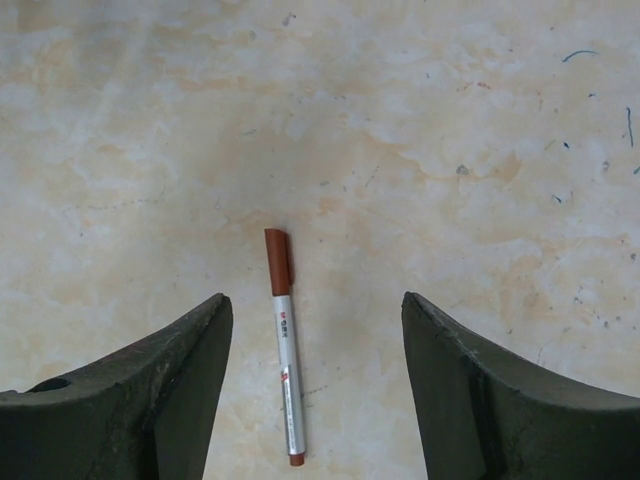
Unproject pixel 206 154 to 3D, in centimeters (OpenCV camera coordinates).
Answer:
(-7.5, -5.7, 28.8)

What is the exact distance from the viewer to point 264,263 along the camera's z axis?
27.5 centimetres

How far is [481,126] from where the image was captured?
26.7 centimetres

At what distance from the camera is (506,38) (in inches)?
10.68

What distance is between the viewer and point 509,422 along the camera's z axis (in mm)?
65

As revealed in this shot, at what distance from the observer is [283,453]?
0.261m

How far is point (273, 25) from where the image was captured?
0.292 m

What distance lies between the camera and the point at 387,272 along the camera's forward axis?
264mm

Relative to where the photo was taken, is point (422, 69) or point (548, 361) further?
point (422, 69)

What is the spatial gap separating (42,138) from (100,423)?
31.0 centimetres

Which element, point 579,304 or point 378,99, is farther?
point 378,99

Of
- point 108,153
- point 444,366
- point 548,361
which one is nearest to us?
point 444,366

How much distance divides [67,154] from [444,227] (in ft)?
0.852

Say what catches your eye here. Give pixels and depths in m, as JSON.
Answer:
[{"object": "reddish-brown cap", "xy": [277, 260], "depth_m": 0.263}, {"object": "silvery-white barrel", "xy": [286, 345], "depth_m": 0.259}, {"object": "beige marbled stone-look tabletop", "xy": [104, 150], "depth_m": 0.298}]

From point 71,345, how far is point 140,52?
0.205 m

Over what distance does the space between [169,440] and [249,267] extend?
190mm

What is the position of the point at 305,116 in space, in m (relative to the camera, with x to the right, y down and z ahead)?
(-0.009, -0.080, 0.282)

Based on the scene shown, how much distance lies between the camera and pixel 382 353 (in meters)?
0.259
